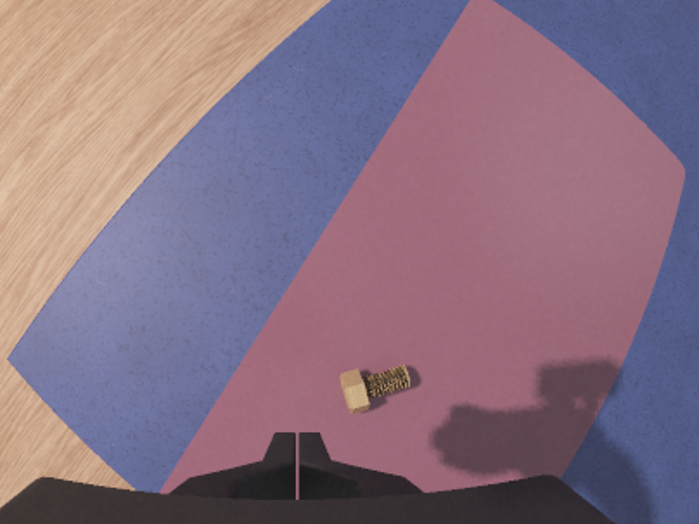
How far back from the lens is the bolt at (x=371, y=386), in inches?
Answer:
About 10.5 inches.
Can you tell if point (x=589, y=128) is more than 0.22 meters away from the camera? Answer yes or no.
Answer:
Yes
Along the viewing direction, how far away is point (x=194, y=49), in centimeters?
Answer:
Depth: 103.4 centimeters.
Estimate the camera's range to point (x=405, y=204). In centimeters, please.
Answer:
29.8 centimeters or so.
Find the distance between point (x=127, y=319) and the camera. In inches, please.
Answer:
It's roughly 10.4 inches from the lens.
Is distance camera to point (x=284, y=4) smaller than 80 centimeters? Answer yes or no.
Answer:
No
